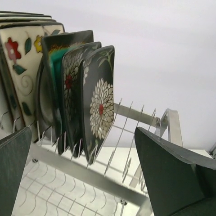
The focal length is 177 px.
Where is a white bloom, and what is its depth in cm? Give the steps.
Position in the image: (100, 105)
Edge pixels: (101, 78), (101, 138)
Apparent size = 138 - 78 = 60 px
True size ≈ 13.1 cm
Depth = focal length × true size / apparent size = 177 × 13.1 / 60 = 38.6 cm
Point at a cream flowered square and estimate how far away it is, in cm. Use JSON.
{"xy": [20, 72], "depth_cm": 30.1}
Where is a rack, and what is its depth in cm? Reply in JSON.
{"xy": [74, 166], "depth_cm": 27.9}
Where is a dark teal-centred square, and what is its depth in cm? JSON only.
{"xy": [57, 68], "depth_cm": 27.9}
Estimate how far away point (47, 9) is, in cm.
56.7
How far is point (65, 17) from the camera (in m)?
0.586
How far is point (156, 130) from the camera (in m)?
0.445
